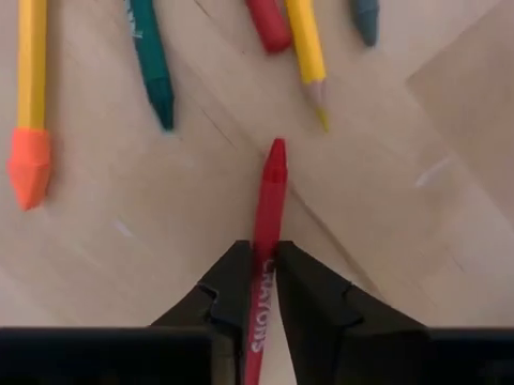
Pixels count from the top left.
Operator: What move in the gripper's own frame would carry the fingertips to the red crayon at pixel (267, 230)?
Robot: left: 0.0 inches, up: 0.3 inches, forward: 0.0 inches
